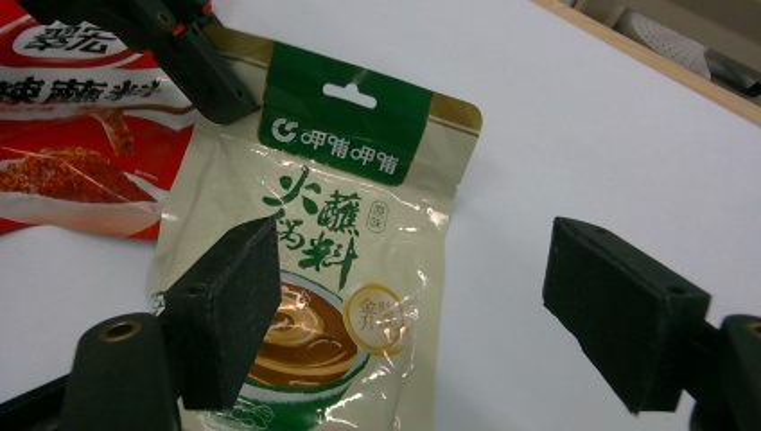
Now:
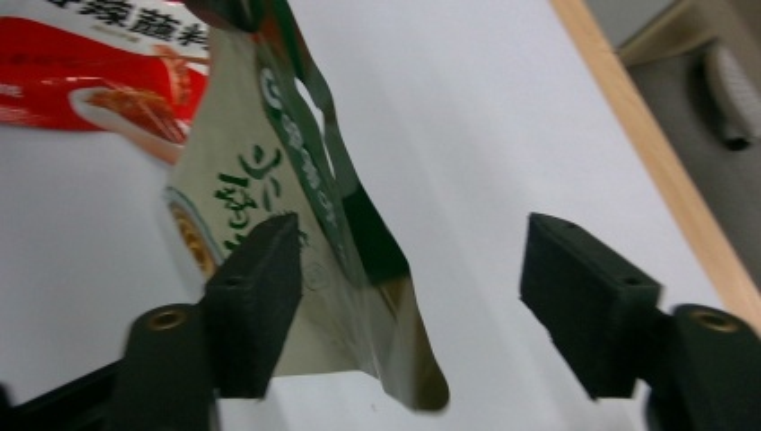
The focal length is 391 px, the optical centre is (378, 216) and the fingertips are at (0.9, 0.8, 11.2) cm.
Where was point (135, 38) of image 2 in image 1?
[50, 108]
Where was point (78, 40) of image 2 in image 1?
out of view
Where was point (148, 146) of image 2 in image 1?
[92, 224]
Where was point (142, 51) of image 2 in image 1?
[60, 115]
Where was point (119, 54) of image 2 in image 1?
[29, 124]
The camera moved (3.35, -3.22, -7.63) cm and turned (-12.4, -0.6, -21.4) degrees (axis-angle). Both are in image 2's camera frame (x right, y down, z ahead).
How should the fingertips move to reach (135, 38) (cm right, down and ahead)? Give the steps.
Same point in image 1: (50, 108)
Lens distortion: small
Corrected for the turn = (50, 108) rotated by (12.4, 0.6, 21.4) degrees = (102, -118)
Disparity in y = -118 - 38 = -156 px
Pixels from centre = -118 - 216 = -334 px
Depth = (focal length × move down - pixels from centre × move ahead) / disparity = (391 × (-3.22) - (-334) × (-7.63)) / (-156) = (-1259.02 - 2548.42) / (-156) = -3807.44 / (-156) = 24.4 cm
Right of the camera ≈ -15.4 cm
Down from the camera ≈ -11.2 cm
From the fingertips = (right, down, depth) - fingertips = (-15.4, -11.2, 24.4) - (0.9, 0.8, 11.2) = (-16.3, -12.0, 13.2) cm
Between the fingers? no
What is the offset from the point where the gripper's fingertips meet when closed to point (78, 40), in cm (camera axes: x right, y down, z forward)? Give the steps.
Same point in image 1: out of view, so can't triangulate
Depth by eye ≈ 22.6 cm
Right of the camera ≈ -17.6 cm
Down from the camera ≈ -10.3 cm
From the fingertips = (right, down, depth) - fingertips = (-17.6, -10.3, 22.6) - (0.9, 0.8, 11.2) = (-18.5, -11.1, 11.4) cm
Between the fingers? no
